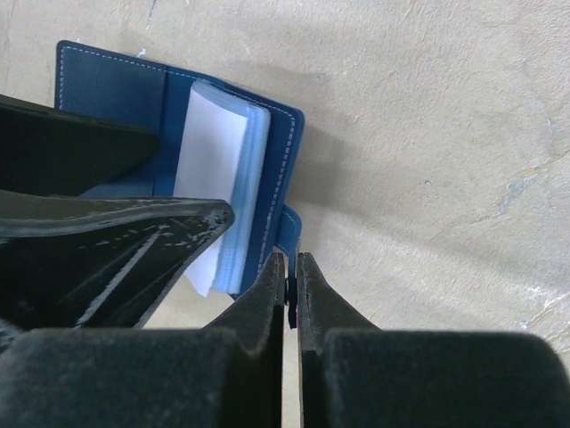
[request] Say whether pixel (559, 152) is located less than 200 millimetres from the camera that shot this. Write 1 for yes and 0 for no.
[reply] 1
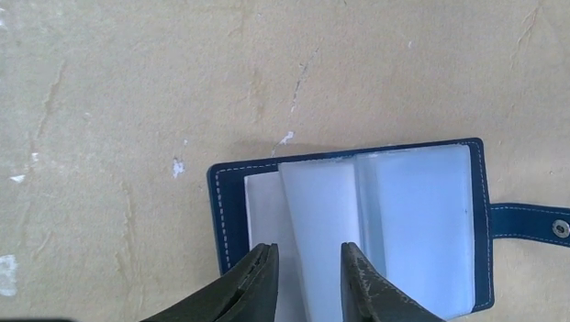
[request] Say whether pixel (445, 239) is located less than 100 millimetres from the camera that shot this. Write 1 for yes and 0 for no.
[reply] 0
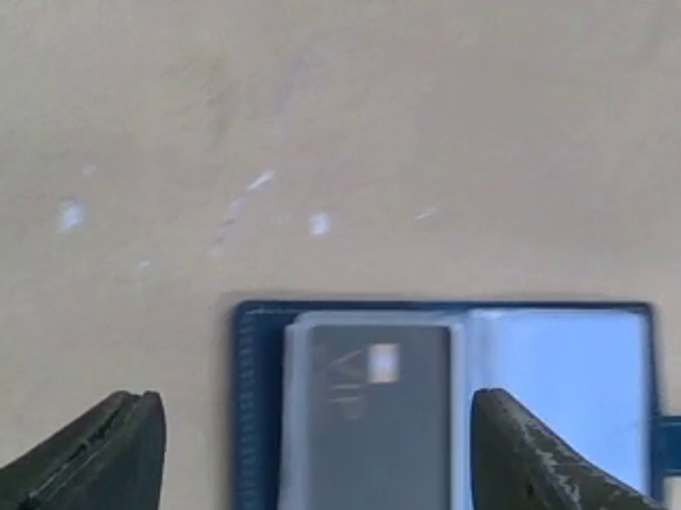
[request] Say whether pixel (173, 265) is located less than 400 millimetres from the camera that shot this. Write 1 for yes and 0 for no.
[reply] 1
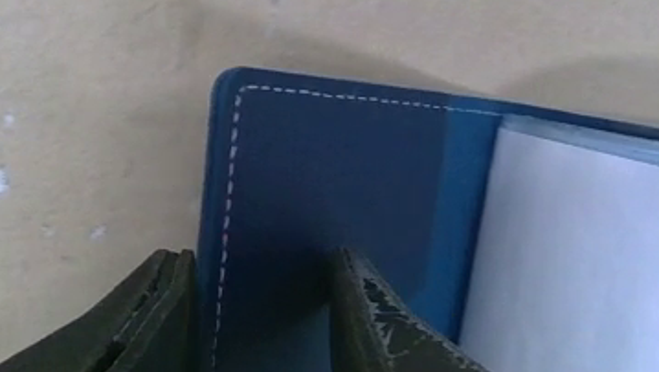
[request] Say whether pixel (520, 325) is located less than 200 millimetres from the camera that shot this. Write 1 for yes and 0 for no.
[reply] 1
